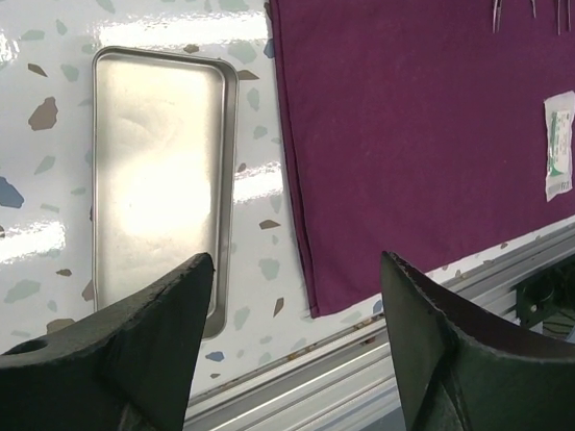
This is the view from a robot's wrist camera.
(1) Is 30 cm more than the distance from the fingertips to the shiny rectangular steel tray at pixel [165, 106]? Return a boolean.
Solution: True
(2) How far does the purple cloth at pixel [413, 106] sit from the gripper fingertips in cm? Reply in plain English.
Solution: Close to 27.0 cm.
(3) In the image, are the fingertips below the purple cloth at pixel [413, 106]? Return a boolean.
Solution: True.
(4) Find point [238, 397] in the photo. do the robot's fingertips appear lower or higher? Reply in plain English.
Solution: The robot's fingertips are higher in the photo.
